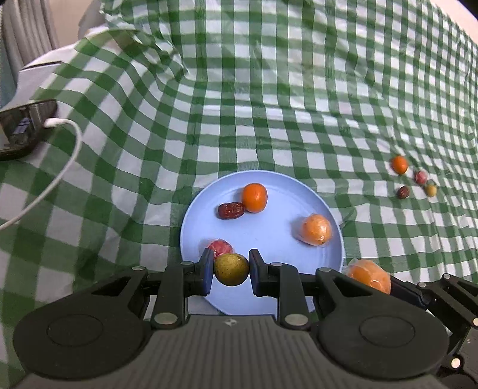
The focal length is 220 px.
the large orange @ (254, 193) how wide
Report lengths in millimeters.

31 millimeters

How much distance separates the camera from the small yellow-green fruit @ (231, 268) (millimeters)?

123 millimeters, roughly.

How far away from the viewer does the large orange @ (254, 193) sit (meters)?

Its depth is about 0.272 meters.

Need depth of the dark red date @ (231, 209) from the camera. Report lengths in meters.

Estimated at 0.272 meters.

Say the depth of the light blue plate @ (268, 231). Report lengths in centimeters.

27.7 centimeters or so.

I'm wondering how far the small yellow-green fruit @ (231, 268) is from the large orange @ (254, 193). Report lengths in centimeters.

It comes to 15.8 centimeters.

